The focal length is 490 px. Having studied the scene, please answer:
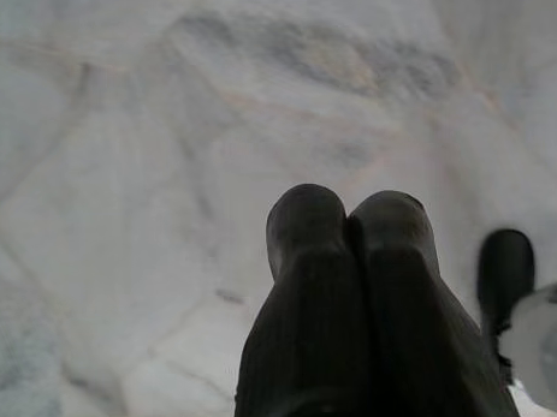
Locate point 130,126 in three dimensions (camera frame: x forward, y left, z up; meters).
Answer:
(0.683, 0.206, 0.114)

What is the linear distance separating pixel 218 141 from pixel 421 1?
1.061 ft

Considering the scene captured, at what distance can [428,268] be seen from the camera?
0.232ft

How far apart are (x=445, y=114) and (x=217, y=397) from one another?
0.498 meters

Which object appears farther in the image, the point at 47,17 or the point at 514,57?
the point at 47,17

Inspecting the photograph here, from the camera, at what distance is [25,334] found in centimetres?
73.3

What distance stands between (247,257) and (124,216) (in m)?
0.185

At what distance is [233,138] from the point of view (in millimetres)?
658

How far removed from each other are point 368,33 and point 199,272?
39.6 centimetres

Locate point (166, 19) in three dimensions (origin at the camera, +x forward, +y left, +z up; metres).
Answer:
(0.664, 0.153, 0.259)

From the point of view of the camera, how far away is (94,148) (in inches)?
27.42

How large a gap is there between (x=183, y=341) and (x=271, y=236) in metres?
0.642

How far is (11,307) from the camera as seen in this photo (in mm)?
736

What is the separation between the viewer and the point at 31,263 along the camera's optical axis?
726mm

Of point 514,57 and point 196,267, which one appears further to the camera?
point 196,267

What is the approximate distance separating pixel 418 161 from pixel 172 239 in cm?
35.2

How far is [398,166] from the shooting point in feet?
2.022

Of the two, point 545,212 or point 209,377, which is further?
point 209,377

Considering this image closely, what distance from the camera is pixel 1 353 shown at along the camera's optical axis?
0.743m

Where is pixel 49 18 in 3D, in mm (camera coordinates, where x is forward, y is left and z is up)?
(709, 330, 275)

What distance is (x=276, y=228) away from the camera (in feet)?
0.293
